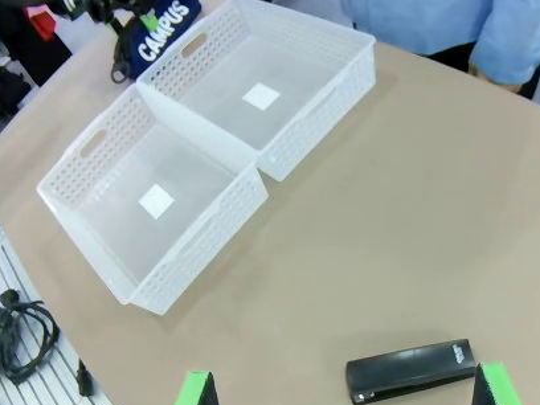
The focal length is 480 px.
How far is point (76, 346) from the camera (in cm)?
54.6
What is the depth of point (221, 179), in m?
0.60
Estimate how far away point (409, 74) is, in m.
0.61
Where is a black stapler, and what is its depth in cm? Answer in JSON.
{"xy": [412, 372], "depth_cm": 40.2}
